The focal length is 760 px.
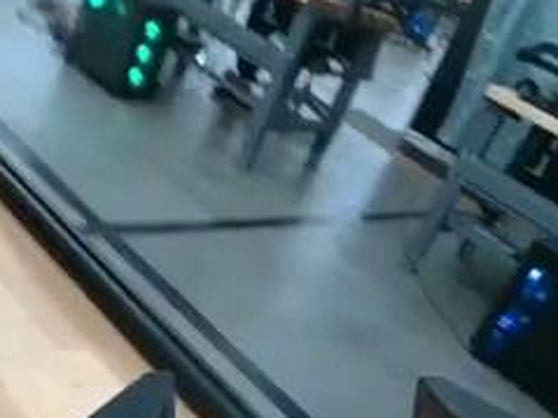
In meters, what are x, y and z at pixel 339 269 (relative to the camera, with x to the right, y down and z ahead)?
(0.238, 0.246, 3.034)

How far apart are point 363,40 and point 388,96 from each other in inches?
59.99

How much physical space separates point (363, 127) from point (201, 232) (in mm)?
2547

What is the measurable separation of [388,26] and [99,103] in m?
1.411

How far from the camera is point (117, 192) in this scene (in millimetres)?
2770

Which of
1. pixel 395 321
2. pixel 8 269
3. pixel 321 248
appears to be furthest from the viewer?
pixel 321 248

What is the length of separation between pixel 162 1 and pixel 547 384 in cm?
234.2

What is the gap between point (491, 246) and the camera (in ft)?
10.898

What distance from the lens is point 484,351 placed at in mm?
2881

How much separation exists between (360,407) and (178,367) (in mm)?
1834

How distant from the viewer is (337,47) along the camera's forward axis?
3.747 meters

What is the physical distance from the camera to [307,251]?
306.3 cm

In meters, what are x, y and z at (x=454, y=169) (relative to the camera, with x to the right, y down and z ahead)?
(0.737, -0.161, 3.293)

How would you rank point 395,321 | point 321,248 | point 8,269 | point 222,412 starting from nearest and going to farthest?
point 222,412 < point 8,269 < point 395,321 < point 321,248

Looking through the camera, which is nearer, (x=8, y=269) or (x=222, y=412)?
(x=222, y=412)

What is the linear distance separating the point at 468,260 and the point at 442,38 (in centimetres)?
171.9

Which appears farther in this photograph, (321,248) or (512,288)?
(321,248)

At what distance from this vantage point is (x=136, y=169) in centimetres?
304.1

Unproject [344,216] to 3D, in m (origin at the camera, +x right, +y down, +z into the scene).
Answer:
(0.304, 0.040, 3.630)

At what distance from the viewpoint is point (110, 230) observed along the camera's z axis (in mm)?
2492

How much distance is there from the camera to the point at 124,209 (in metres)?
2.673

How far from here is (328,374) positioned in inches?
89.89

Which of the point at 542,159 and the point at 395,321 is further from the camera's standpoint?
the point at 542,159
